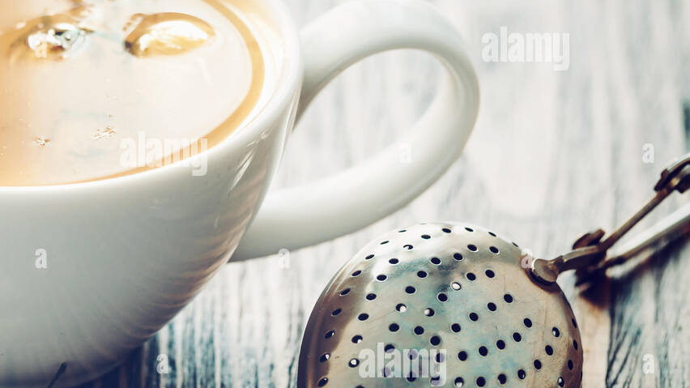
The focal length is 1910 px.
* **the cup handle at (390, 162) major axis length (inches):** 2
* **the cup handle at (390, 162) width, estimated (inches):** 1
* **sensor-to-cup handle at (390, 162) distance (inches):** 13
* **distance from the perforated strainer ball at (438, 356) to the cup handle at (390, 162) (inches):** 2
